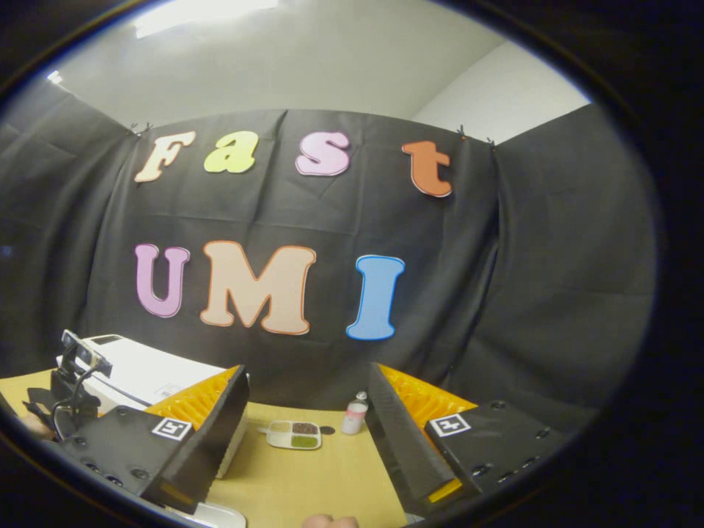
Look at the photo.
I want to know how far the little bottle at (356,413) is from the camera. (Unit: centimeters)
About 56.5cm
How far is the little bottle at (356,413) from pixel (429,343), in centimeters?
About 37.4cm
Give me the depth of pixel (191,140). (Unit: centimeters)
About 69.8cm
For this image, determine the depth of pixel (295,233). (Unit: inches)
About 28.9in
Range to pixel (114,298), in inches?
About 22.9in
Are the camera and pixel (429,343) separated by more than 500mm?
Yes
